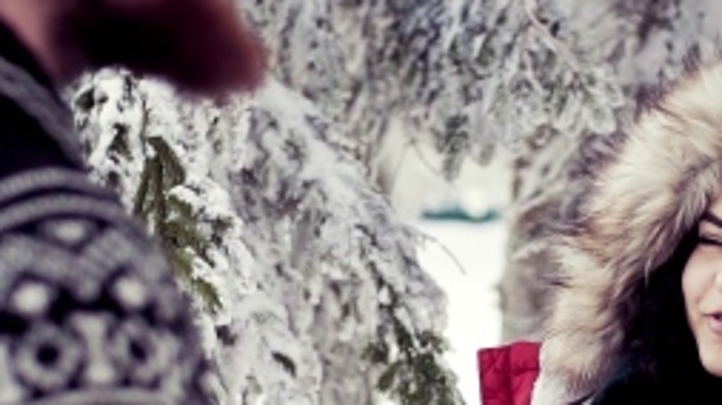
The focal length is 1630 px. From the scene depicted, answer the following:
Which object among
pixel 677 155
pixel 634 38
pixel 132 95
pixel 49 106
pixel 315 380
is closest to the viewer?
pixel 49 106

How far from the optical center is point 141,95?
3451 mm

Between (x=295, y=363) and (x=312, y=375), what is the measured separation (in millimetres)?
215

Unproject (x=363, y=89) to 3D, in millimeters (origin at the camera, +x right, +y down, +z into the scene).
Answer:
(11, -398, 5764)

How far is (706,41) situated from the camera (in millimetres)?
5474

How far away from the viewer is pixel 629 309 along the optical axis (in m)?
2.62

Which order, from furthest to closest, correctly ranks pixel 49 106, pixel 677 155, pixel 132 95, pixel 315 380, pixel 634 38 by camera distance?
1. pixel 634 38
2. pixel 315 380
3. pixel 132 95
4. pixel 677 155
5. pixel 49 106

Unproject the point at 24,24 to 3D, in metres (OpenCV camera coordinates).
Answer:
(-0.21, -0.11, 1.05)

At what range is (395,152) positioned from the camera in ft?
22.3

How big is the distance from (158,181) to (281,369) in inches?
41.4

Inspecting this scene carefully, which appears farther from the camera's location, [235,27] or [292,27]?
[292,27]

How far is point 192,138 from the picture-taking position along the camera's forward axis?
363 centimetres

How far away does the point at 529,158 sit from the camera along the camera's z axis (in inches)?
253

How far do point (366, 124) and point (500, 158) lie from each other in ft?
4.86

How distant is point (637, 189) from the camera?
256 centimetres

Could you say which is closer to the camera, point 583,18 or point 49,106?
point 49,106

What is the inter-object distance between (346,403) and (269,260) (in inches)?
61.1

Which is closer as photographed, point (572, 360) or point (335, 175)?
point (572, 360)

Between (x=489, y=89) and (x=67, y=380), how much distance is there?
11.8 ft

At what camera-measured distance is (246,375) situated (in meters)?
4.14

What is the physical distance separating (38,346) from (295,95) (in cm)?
379

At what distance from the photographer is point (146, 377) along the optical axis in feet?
3.15

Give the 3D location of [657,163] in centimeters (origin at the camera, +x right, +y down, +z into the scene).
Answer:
(46, -6, 252)
